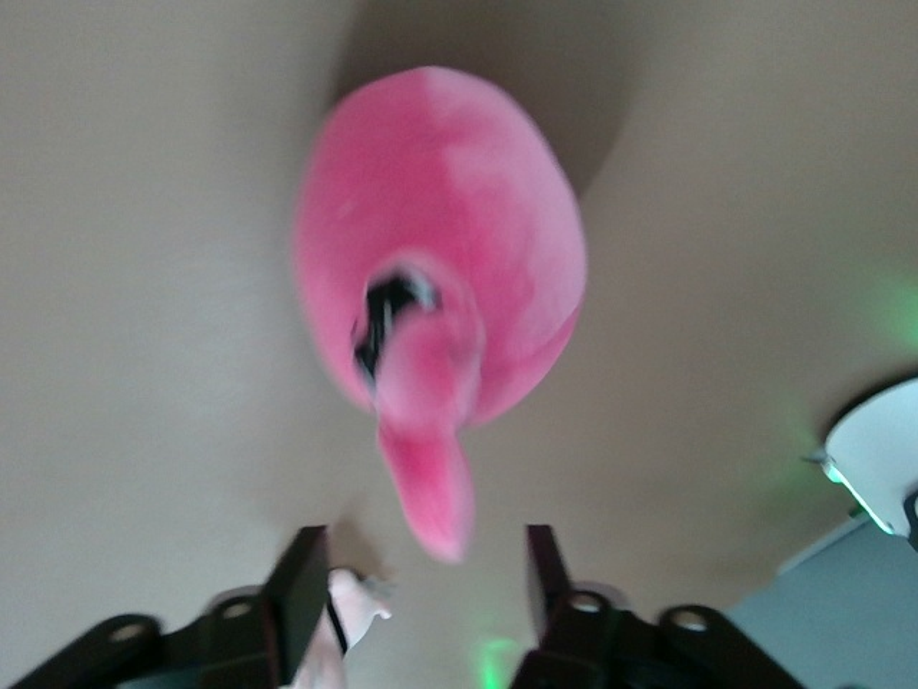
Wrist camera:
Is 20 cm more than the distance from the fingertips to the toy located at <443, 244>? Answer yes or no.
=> yes
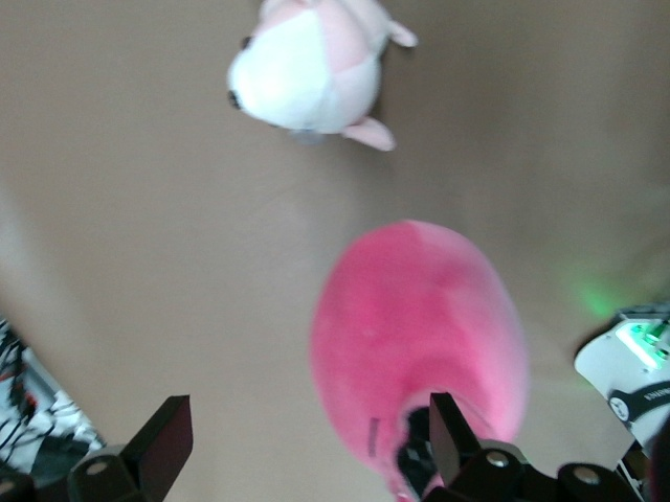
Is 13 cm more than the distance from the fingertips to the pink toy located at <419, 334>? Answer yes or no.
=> yes
